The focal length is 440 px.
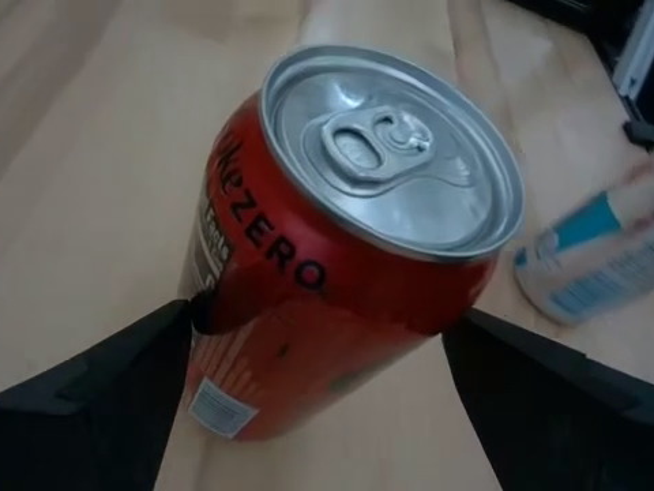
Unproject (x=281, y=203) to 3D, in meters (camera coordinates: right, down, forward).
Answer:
(-0.008, -0.007, 0.074)

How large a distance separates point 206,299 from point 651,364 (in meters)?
0.280

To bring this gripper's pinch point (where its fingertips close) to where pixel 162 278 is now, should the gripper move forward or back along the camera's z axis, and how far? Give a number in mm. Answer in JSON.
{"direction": "forward", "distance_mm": 72}

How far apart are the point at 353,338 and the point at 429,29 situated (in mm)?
398

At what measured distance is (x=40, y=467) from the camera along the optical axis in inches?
1.79

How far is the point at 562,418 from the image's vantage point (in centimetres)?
7.2

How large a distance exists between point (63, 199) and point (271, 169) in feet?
0.500

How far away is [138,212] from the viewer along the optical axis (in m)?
0.195

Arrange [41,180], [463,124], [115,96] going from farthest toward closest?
[115,96], [41,180], [463,124]

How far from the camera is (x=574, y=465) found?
7.0 cm

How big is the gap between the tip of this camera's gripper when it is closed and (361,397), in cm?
9.1

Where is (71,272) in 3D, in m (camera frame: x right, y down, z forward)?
(-0.103, 0.011, 0.169)

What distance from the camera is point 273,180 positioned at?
7.4cm

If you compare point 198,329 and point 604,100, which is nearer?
point 198,329

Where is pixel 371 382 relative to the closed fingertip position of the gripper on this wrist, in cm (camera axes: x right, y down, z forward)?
(1.8, 3.9, 8.4)

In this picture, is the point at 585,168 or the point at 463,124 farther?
the point at 585,168

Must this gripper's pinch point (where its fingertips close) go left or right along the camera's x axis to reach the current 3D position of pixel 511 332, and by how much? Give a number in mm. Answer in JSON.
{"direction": "right", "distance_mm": 36}

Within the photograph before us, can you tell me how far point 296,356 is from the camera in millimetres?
90

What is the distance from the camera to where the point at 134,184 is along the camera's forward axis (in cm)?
20.2

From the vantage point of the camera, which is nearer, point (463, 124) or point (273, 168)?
point (273, 168)

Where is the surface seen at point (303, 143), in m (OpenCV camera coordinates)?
(-0.004, -0.018, 0.079)

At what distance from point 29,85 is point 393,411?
235 mm

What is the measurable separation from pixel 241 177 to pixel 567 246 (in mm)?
205

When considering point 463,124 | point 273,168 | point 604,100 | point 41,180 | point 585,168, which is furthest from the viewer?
point 604,100

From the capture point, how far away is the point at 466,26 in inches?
17.34

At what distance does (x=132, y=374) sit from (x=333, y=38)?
325mm

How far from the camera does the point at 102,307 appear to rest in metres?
0.166
